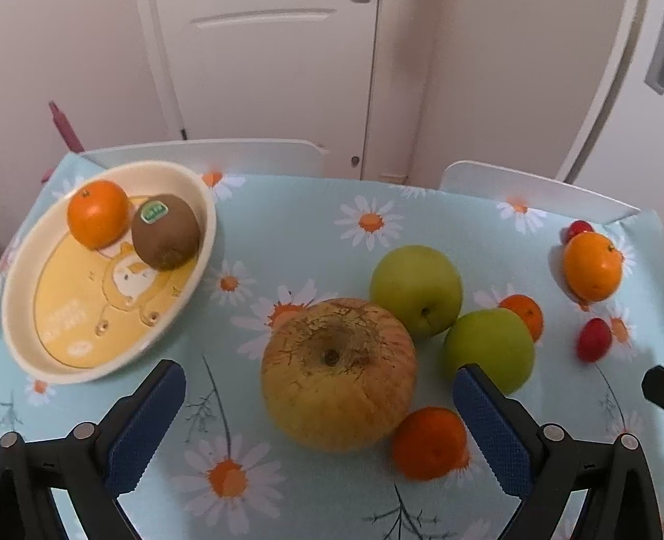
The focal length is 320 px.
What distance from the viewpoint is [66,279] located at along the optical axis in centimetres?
19.6

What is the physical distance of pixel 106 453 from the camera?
0.052 meters

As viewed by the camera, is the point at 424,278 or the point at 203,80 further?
the point at 203,80

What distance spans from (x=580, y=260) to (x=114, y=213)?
366 millimetres

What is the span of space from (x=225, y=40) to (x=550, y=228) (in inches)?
43.11

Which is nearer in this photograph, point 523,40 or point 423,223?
point 423,223

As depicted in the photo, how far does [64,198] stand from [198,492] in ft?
0.890

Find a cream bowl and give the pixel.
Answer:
(23, 329)

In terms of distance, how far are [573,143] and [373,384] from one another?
0.364m

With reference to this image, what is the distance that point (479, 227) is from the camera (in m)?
0.248

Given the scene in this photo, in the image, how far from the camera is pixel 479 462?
0.475 ft

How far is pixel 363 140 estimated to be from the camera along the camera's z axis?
3.818ft

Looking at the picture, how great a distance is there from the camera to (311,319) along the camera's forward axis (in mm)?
138

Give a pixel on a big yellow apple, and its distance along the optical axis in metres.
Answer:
[338, 375], 0.116 metres

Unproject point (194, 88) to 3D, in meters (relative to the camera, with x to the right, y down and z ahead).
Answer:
(-0.512, -0.688, 0.979)

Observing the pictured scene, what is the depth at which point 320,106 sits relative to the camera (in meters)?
1.053

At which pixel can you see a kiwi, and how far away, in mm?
(166, 231), 183 mm

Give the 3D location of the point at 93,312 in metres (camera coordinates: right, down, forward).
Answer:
(-0.172, 0.030, 0.182)

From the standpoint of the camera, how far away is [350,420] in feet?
0.360
